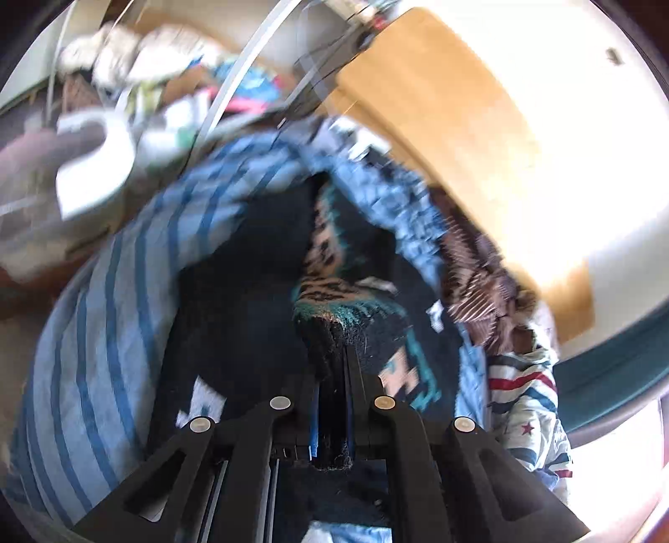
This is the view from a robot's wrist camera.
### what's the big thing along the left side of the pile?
It's a blue striped piece of fabric.

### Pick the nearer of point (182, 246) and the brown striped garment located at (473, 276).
point (182, 246)

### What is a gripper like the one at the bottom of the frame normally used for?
It's used for grasping and holding objects so they can be moved.

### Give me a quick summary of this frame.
A wrist-view shot of a black gripper over a pile of mixed clothes, with a wooden panel behind it and more items piled at the upper left.

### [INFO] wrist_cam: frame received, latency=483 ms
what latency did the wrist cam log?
483 ms

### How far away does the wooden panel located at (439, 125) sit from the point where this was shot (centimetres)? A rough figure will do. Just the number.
53

